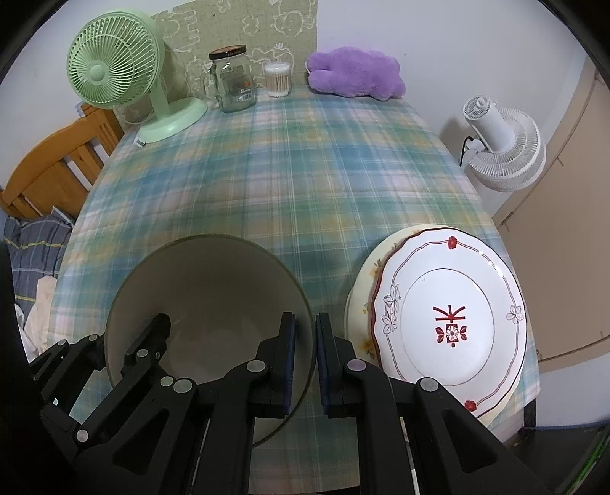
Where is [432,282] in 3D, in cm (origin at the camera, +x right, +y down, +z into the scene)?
(12.3, 2.1, 20.0)

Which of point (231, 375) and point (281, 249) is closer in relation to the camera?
point (231, 375)

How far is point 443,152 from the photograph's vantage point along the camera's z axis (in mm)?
339

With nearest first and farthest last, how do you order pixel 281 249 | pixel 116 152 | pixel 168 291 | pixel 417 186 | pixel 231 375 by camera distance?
pixel 231 375, pixel 168 291, pixel 281 249, pixel 417 186, pixel 116 152

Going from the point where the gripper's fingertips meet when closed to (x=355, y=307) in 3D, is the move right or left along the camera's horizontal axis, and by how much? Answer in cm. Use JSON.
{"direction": "right", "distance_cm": 3.9}

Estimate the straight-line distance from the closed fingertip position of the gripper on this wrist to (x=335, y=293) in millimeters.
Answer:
100

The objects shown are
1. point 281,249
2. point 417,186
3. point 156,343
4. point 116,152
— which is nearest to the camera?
point 156,343

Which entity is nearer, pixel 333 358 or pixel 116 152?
pixel 333 358

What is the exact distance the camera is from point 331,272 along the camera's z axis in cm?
23.5

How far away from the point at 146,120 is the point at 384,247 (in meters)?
0.564

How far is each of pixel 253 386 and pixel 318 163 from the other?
11.86 inches

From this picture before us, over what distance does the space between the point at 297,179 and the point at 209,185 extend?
121 mm

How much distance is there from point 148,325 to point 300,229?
0.601 ft

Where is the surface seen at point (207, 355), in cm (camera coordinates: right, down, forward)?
(-6.8, 6.8, 14.8)

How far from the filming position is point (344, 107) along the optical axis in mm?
397

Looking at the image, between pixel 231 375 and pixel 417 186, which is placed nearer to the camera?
pixel 231 375

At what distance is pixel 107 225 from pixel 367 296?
0.376 m

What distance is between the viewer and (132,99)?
26.3cm

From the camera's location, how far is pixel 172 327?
14.5 cm

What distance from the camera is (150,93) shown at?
12.34 inches

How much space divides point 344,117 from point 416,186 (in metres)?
0.202

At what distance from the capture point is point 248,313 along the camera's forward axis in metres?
0.150

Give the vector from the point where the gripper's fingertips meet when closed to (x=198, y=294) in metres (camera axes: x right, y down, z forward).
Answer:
(-0.073, -0.013, 0.021)

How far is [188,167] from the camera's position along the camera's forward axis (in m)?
0.316

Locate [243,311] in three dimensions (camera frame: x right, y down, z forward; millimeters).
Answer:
(-40, 34, 151)

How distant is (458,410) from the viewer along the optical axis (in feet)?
0.164

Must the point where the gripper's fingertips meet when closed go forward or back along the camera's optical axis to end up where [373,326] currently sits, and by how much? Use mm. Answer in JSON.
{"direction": "forward", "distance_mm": 30}
